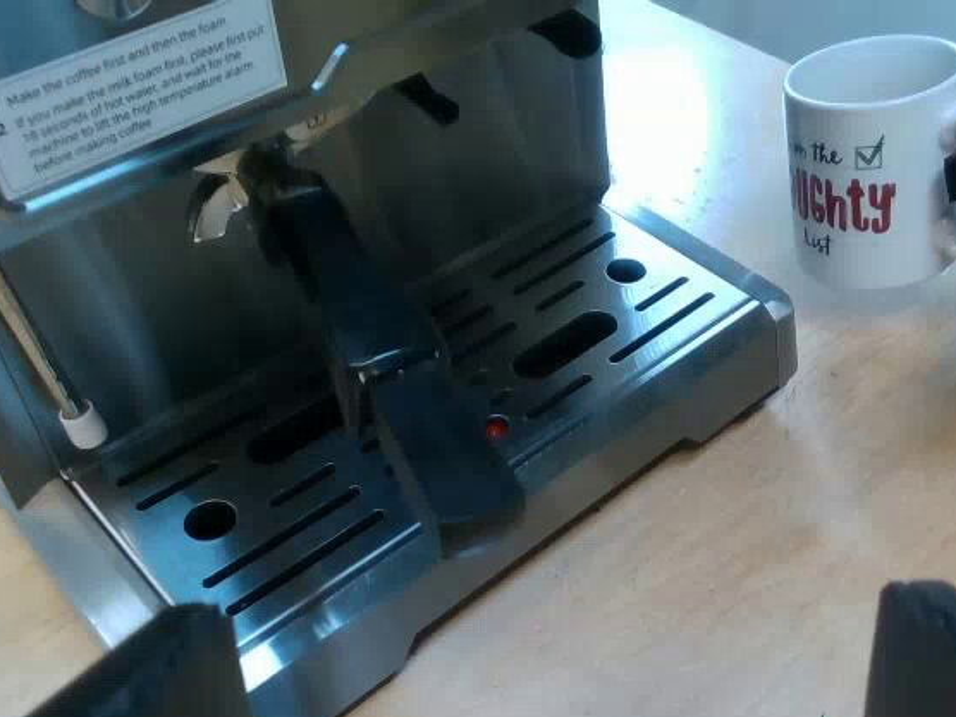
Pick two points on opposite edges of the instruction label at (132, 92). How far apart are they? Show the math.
True size ≈ 2.3 cm
Edge pixels: (112, 39), (150, 141)
Size in pixels = √((150 - 112)² + (141 - 39)²) = 109 px
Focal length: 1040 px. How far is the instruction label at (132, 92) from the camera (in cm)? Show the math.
Distance from the camera = focal length × true size / size in pixels = 1040 × 2.3 / 109 = 21.9 cm
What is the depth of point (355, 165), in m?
0.419
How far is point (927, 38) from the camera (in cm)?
47.9
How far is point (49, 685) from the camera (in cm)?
40.5
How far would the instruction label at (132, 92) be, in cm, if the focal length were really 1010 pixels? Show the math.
Distance from the camera = focal length × true size / size in pixels = 1010 × 2.3 / 109 = 21.3 cm
